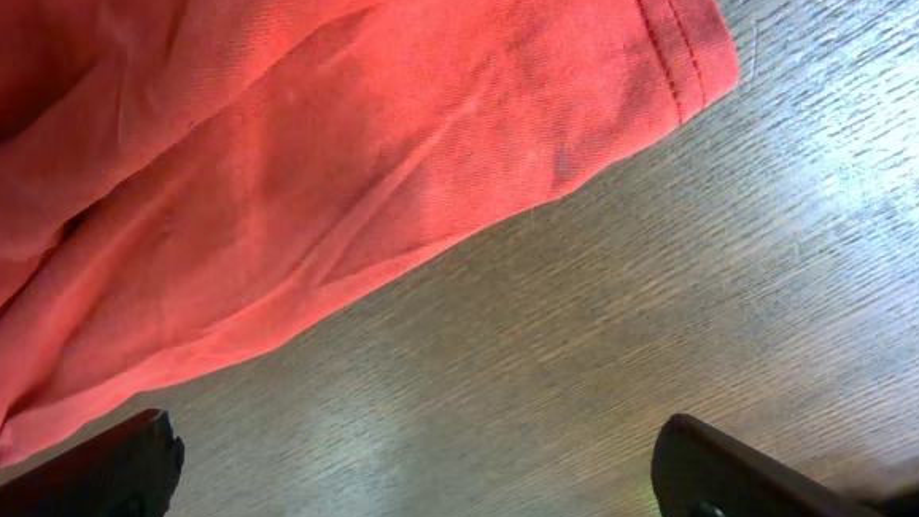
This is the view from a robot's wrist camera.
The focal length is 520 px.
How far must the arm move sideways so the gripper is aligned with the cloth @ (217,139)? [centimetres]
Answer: 5.5 cm to the left.
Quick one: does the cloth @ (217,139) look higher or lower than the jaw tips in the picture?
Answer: In the picture, the cloth @ (217,139) appears higher than the jaw tips.
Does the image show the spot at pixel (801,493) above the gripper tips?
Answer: No.
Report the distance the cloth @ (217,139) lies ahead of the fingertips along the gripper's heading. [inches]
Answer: Looks like 2.7 in.
